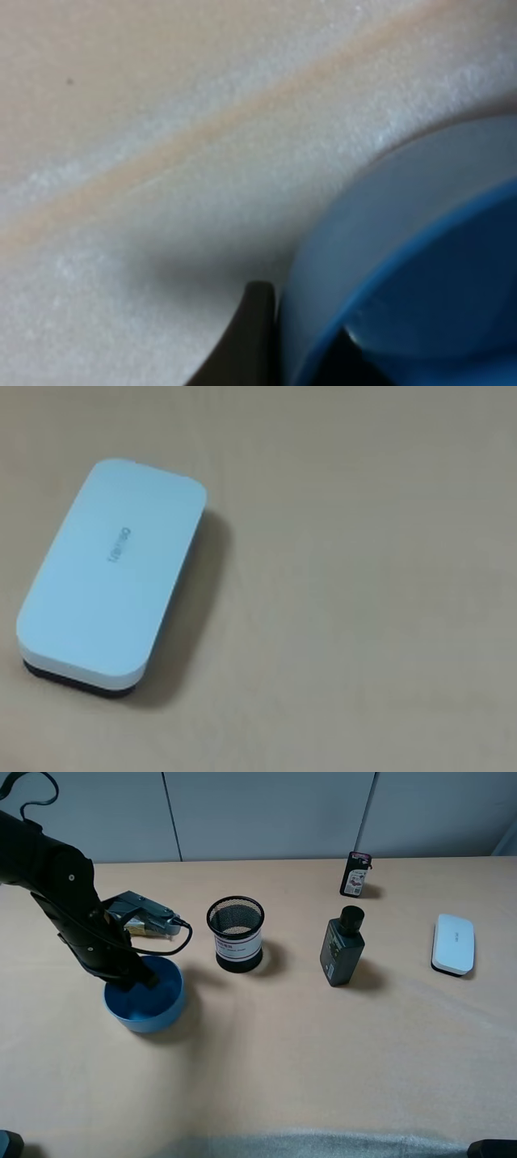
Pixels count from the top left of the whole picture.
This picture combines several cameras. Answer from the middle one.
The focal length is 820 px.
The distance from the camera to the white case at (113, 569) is 0.429 m.
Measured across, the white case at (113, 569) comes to 0.069 m.
